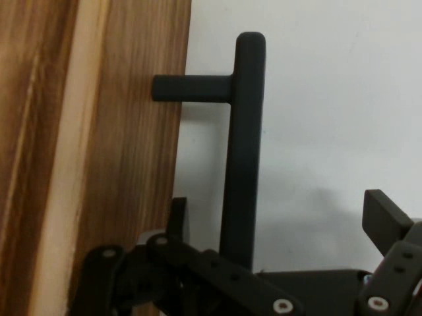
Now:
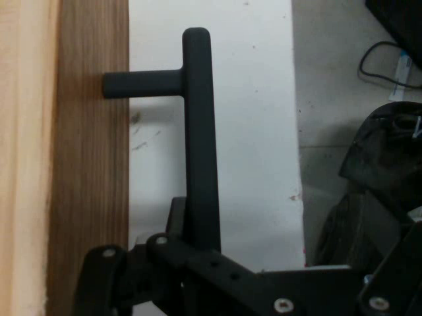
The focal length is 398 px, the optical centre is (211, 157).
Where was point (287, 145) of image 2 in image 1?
out of view
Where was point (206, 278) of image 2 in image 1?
on the gripper
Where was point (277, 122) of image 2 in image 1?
out of view
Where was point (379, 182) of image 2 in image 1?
out of view
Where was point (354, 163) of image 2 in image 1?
out of view
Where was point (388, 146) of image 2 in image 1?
out of view
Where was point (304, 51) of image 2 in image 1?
out of view
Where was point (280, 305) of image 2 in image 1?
on the gripper
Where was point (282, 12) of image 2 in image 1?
out of view
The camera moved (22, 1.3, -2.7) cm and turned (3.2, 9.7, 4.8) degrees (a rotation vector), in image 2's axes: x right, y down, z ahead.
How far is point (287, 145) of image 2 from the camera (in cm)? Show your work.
Same point in image 1: out of view, so can't triangulate
Estimated depth ≈ 25.9 cm
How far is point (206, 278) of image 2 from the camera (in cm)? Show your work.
Same point in image 1: it moves with the camera, so can't triangulate
Estimated depth ≈ 10.7 cm
